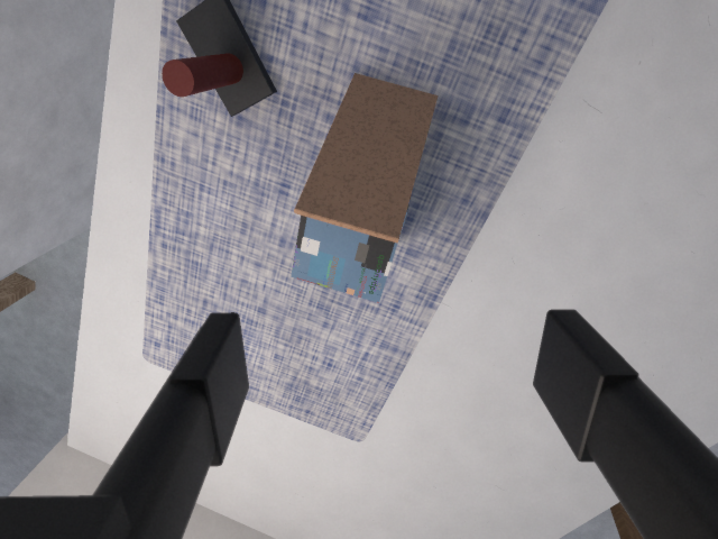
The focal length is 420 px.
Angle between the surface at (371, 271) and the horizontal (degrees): 0
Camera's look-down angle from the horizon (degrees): 58
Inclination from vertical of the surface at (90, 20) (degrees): 0
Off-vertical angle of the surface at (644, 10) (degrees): 90
